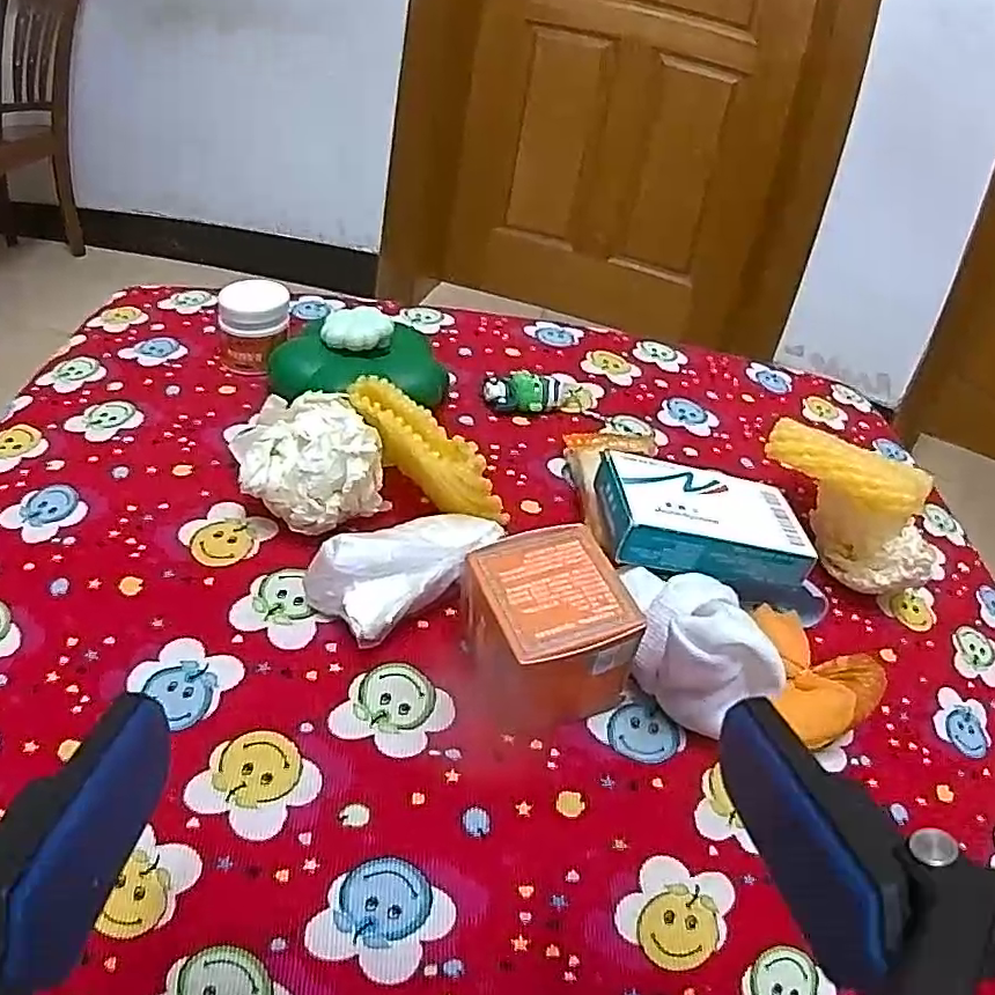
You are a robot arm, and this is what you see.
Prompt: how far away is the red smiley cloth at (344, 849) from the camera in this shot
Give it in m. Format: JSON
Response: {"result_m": 0.190}

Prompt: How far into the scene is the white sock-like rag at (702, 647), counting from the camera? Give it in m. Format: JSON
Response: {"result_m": 0.204}

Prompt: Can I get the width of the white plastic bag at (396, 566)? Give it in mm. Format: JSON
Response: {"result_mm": 32}

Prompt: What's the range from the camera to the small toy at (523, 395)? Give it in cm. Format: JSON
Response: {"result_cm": 37.9}

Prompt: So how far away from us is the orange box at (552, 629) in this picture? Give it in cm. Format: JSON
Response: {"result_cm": 21.0}

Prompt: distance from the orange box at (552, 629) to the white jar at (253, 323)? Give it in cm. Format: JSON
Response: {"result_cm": 24.7}

